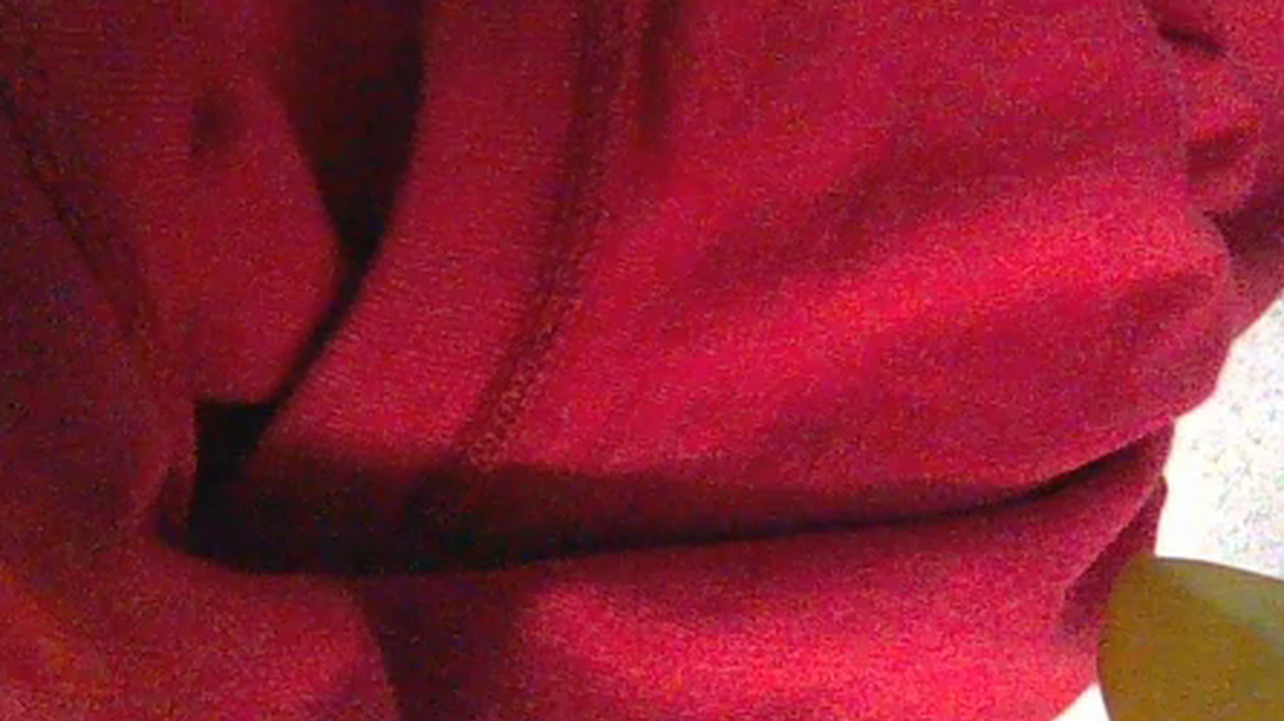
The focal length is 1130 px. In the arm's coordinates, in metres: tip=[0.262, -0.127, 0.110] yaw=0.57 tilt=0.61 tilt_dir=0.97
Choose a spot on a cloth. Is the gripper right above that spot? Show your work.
Cloth: at (468, 148)
Spot straight below the gripper: (359, 448)
Gap right in the image ≈ 0.013 m
Gap up in the image ≈ 0.033 m
Image right, in the arm's axes = (cos(yaw), sin(yaw)) = (cos(0.57), sin(0.57)) = (0.842, 0.540)
Image up, in the arm's axes = (-sin(yaw), cos(yaw)) = (-0.540, 0.842)
Move = gap right * image right + gap up * image up = 0.013 * (0.842, 0.540) + 0.033 * (-0.540, 0.842) = (-0.007, 0.035) m
Target = tip + move = (0.262, -0.127) + (-0.007, 0.035) = (0.255, -0.092) m
Length of the move = sqrt((-0.007)^2 + 0.035^2) = 0.036 m
Lined up (within 0.02 m)? 0.036 >= 0.02, so no
